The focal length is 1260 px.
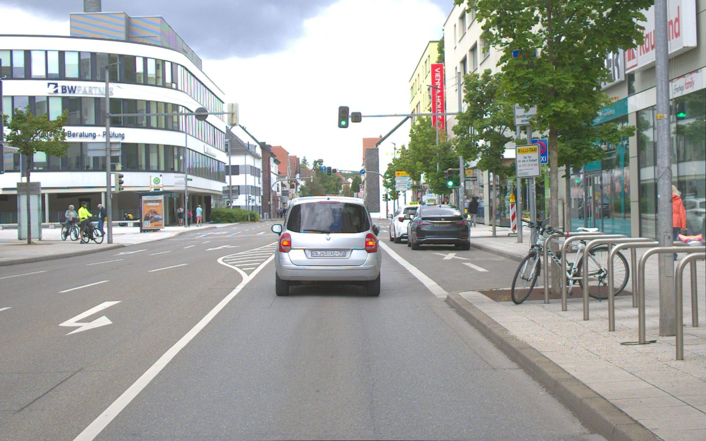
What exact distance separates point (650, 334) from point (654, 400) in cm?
408

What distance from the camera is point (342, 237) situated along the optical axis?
18.9 meters

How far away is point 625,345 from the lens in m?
11.9

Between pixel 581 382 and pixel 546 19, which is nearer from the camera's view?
pixel 581 382

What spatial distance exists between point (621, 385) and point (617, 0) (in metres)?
8.90

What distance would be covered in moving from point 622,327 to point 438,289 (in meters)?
8.97

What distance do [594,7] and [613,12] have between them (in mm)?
494

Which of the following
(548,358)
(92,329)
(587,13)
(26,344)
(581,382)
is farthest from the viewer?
(587,13)

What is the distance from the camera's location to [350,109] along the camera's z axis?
5987 centimetres

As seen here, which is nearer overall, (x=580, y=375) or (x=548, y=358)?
(x=580, y=375)

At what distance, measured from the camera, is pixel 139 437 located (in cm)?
809

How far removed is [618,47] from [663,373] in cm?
805

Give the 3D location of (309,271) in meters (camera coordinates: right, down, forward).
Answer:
(-0.62, 0.81, 18.82)

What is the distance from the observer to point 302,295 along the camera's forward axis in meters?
20.1

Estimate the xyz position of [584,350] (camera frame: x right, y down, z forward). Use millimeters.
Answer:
(2177, 1240, 11702)

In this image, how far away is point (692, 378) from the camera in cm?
974

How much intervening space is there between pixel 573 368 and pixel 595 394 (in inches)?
54.6

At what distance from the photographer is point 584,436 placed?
27.1 ft

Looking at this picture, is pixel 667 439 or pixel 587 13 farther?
pixel 587 13

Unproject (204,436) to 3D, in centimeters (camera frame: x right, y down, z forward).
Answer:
(-95, 142, 815)

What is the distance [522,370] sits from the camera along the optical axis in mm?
11320

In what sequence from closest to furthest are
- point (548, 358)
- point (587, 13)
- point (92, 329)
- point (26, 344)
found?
point (548, 358) < point (26, 344) < point (92, 329) < point (587, 13)

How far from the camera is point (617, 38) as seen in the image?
17.3m
